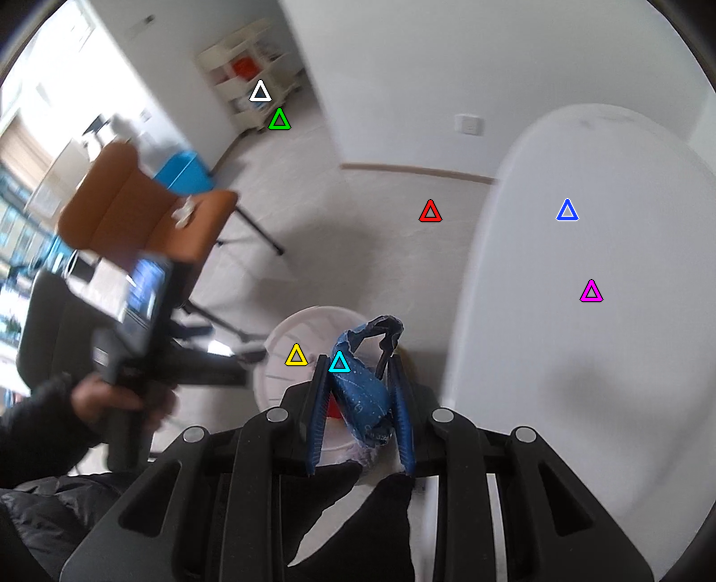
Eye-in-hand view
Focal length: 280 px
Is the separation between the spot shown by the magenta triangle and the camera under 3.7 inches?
No.
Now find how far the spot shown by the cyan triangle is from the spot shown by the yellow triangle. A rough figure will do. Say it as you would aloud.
Nineteen inches.
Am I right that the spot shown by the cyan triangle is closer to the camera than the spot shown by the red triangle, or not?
Yes.
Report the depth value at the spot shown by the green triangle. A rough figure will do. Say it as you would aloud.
Seventy inches.
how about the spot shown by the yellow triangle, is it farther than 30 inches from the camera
No.
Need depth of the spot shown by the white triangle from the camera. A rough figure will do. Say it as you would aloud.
Sixty-two inches.
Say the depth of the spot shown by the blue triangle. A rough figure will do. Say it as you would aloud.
Nine inches.
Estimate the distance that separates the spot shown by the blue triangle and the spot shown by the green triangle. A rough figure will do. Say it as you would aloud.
Eighty-six inches.
